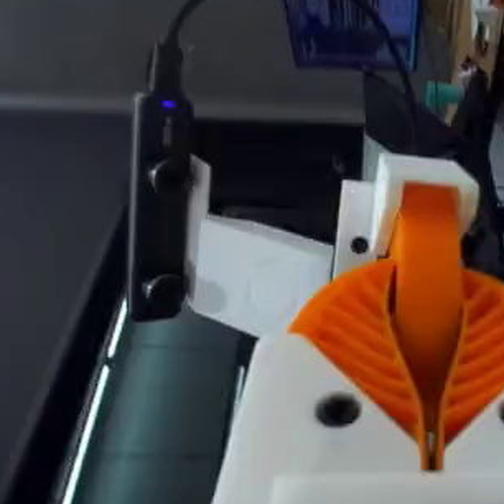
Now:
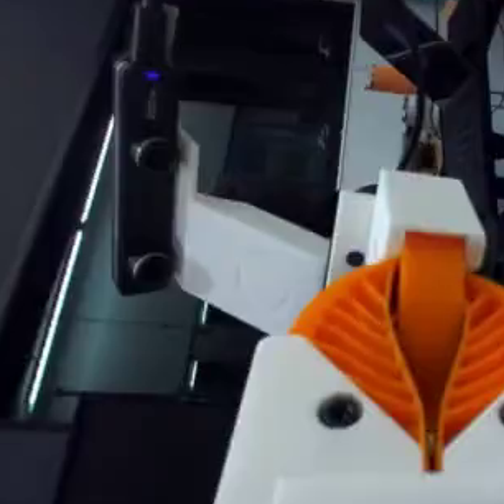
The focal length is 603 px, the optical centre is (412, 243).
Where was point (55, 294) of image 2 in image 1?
[80, 423]
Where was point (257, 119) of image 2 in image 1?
hidden
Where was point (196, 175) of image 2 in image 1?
[199, 201]
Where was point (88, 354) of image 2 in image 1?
[112, 487]
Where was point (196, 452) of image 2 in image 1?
out of view
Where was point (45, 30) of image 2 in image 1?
[78, 170]
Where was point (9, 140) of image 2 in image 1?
[41, 274]
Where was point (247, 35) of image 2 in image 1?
[265, 160]
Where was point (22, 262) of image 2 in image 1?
[49, 392]
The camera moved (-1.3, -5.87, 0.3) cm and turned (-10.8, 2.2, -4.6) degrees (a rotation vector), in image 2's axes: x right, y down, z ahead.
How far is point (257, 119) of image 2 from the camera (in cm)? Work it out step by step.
Match in image 1: hidden, so can't triangulate
Depth ≈ 358.1 cm
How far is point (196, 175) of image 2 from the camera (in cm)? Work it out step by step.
Match in image 1: (199, 201)
Lens distortion: small
Without the rotation = (199, 201) rotated by (10.8, -2.2, 4.6) degrees = (174, 63)
Parallax in y = 63 − 175 = -112 px
Pixels from centre = 63 − 243 = -180 px
Depth = (focal length × move down − pixels from centre × move ahead) ÷ parallax = (603 × (-5.87) − (-180) × 0.3) ÷ (-112) = (-3539.61 − (-54)) ÷ (-112) = -3485.61 ÷ (-112) = 31.1 cm
